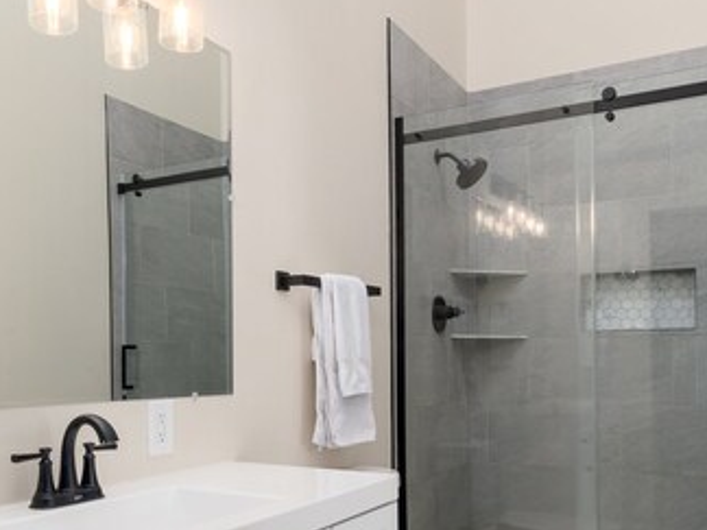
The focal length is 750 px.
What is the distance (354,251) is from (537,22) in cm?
174

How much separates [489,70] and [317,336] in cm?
205

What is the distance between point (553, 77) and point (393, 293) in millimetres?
1444

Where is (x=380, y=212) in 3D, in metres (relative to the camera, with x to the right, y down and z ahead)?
(0.09, -0.18, 2.67)

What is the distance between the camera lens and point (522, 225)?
302 cm

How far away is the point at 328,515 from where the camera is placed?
4.27 ft

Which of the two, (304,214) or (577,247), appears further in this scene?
(577,247)

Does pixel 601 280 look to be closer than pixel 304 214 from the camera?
No

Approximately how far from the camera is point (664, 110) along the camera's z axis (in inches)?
119

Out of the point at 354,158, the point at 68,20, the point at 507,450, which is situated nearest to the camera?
the point at 68,20

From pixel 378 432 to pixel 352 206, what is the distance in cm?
77

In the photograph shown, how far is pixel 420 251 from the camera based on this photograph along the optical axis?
9.36ft

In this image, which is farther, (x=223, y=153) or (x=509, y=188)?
(x=509, y=188)

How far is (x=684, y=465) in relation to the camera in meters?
2.95

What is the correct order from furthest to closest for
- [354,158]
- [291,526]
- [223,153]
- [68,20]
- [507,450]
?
[507,450] > [354,158] > [223,153] > [68,20] > [291,526]

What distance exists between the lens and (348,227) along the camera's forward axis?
244 cm

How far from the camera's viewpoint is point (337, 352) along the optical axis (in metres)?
2.13

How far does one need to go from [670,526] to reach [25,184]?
269cm

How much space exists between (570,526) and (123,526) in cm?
200

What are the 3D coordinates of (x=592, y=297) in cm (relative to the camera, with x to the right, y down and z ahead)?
(89, 13, 286)

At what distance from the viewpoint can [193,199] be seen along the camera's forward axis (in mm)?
1789

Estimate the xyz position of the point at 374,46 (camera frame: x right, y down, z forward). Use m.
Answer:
(0.07, -0.76, 2.72)

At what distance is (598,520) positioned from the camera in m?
2.85
